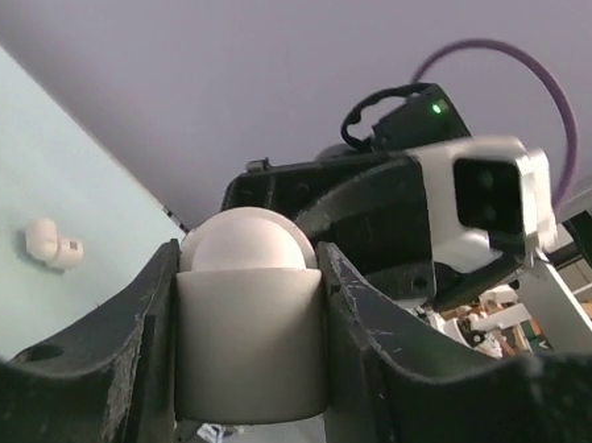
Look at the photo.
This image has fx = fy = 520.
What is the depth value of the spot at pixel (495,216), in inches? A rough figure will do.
11 in, roughly.
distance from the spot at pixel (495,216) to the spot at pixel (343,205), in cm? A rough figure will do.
~8 cm
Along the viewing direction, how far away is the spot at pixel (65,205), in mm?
652 mm, roughly.
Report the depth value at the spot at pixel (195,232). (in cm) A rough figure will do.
I'd say 14 cm.
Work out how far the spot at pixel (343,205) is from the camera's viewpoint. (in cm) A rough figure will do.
About 26 cm from the camera.
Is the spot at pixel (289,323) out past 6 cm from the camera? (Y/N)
Y
